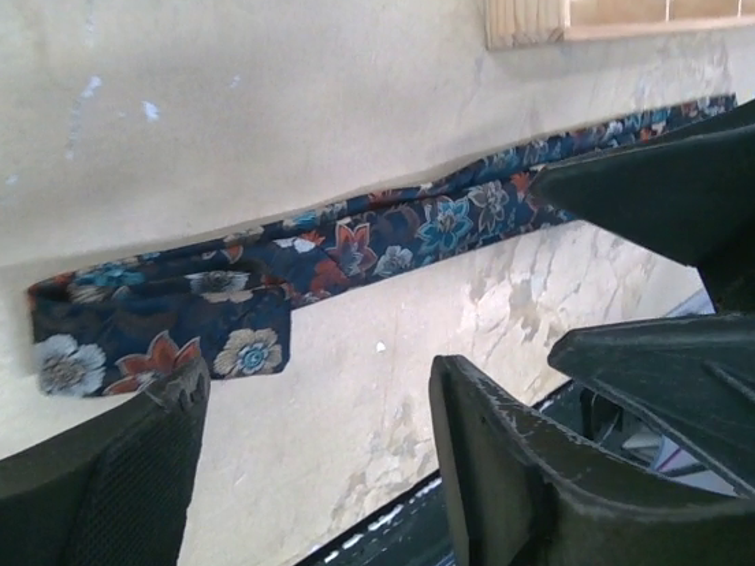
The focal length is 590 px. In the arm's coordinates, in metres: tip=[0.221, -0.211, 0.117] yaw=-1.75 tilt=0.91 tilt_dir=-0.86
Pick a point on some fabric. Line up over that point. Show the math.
Fabric: at (162, 308)
Going straight down, the gripper lands at: (208, 315)
Gap right in the picture ≈ -0.014 m
Gap up in the picture ≈ 0.004 m
Picture right, in the arm's axes = (cos(yaw), sin(yaw)) = (cos(-1.75), sin(-1.75)) = (-0.178, -0.984)
Picture up, in the arm's axes = (-sin(yaw), cos(yaw)) = (0.984, -0.178)
Move = gap right · picture right + gap up · picture up = -0.014 · (-0.178, -0.984) + 0.004 · (0.984, -0.178) = (0.006, 0.013) m
Target = tip + move = (0.221, -0.211) + (0.006, 0.013) = (0.227, -0.198) m
Length of the move = √(0.006² + 0.013²) = 0.014 m
Lined up already (within 0.02 m)? 0.014 < 0.02, so yes
